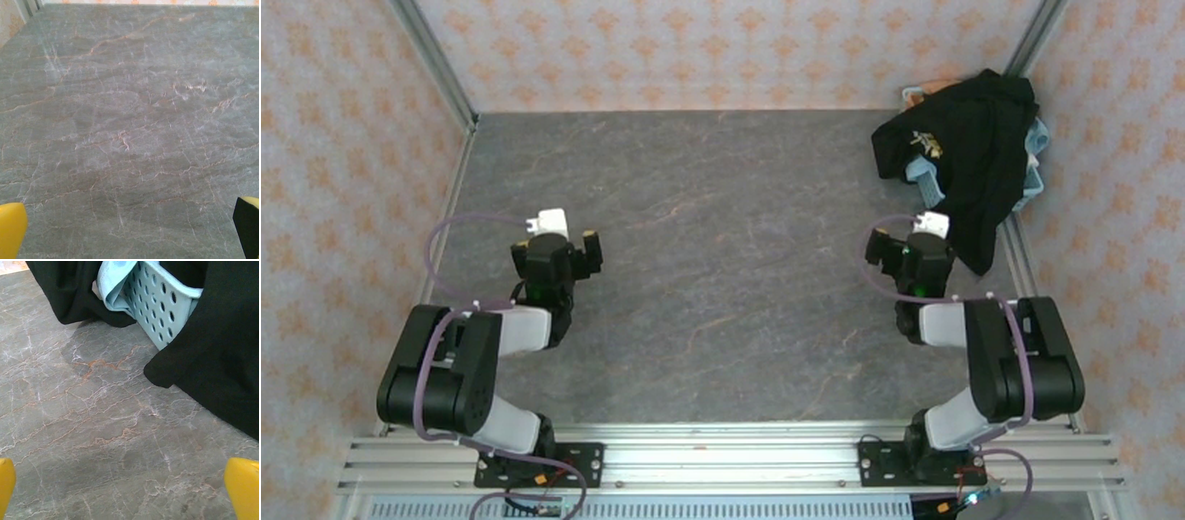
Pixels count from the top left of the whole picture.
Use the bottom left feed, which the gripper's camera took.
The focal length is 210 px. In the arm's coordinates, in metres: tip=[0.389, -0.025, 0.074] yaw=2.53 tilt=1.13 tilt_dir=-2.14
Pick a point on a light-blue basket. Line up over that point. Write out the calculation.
Light-blue basket: at (162, 299)
Where the gripper would land: (128, 496)
Gap right in the image ≈ 0.034 m
Gap up in the image ≈ 0.119 m
Image right, in the arm's axes = (cos(yaw), sin(yaw)) = (cos(2.53), sin(2.53)) = (-0.819, 0.574)
Image up, in the arm's axes = (-sin(yaw), cos(yaw)) = (-0.574, -0.819)
Move = gap right × image right + gap up × image up = 0.034 × (-0.819, 0.574) + 0.119 × (-0.574, -0.819) = (-0.096, -0.078) m
Target = tip + move = (0.389, -0.025) + (-0.096, -0.078) = (0.293, -0.103) m
Length of the move = √((-0.096)² + (-0.078)²) = 0.124 m
Lined up to begin with (within 0.02 m)? 0.124 ≥ 0.02, so no
